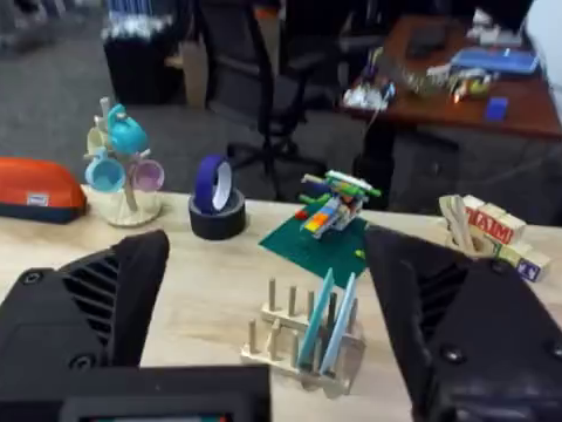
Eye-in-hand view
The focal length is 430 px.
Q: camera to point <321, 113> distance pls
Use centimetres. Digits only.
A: 331
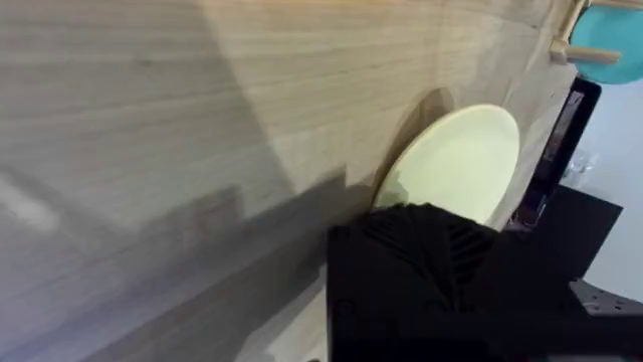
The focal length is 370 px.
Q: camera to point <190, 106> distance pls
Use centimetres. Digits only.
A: 9
